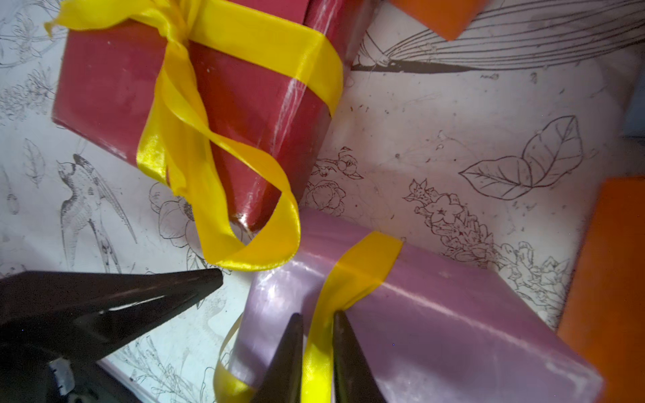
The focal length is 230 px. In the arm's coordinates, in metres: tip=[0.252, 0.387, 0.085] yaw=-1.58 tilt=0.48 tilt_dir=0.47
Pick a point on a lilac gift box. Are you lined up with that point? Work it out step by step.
Lilac gift box: pixel (436, 314)
Spot straight below the gripper: (318, 326)
Offset right in the picture ≈ 0.046 m
Offset up in the picture ≈ 0.009 m
Picture right, in the arm's axes = (cos(yaw), sin(yaw)) = (cos(-1.58), sin(-1.58)) = (-0.009, -1.000)
Picture up, in the arm's axes = (-sin(yaw), cos(yaw)) = (1.000, -0.009)
Move = offset right × picture right + offset up × picture up = 0.046 × (-0.009, -1.000) + 0.009 × (1.000, -0.009) = (0.009, -0.046) m
New position = tip + move = (0.252, 0.387) + (0.009, -0.046) = (0.261, 0.341) m
Length of the move = √(0.009² + (-0.046)²) = 0.047 m
Lined up (within 0.02 m)? 0.047 ≥ 0.02, so no
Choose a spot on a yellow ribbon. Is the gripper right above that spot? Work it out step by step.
Yellow ribbon: pixel (352, 276)
Spot straight below the gripper: (318, 326)
Offset right in the picture ≈ 0.015 m
Offset up in the picture ≈ 0.021 m
Picture right, in the arm's axes = (cos(yaw), sin(yaw)) = (cos(-1.58), sin(-1.58)) = (-0.009, -1.000)
Picture up, in the arm's axes = (-sin(yaw), cos(yaw)) = (1.000, -0.009)
Move = offset right × picture right + offset up × picture up = 0.015 × (-0.009, -1.000) + 0.021 × (1.000, -0.009) = (0.021, -0.015) m
New position = tip + move = (0.252, 0.387) + (0.021, -0.015) = (0.273, 0.372) m
Length of the move = √(0.021² + (-0.015)²) = 0.026 m
Lined up (within 0.02 m)? 0.026 ≥ 0.02, so no
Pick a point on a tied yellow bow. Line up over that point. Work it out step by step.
Tied yellow bow: pixel (196, 146)
Spot straight below the gripper: (318, 326)
Offset right in the picture ≈ -0.049 m
Offset up in the picture ≈ 0.071 m
Picture right, in the arm's axes = (cos(yaw), sin(yaw)) = (cos(-1.58), sin(-1.58)) = (-0.009, -1.000)
Picture up, in the arm's axes = (-sin(yaw), cos(yaw)) = (1.000, -0.009)
Move = offset right × picture right + offset up × picture up = -0.049 × (-0.009, -1.000) + 0.071 × (1.000, -0.009) = (0.071, 0.048) m
New position = tip + move = (0.252, 0.387) + (0.071, 0.048) = (0.323, 0.435) m
Length of the move = √(0.071² + 0.048²) = 0.086 m
Lined up before the move (within 0.02 m)? 0.086 ≥ 0.02, so no
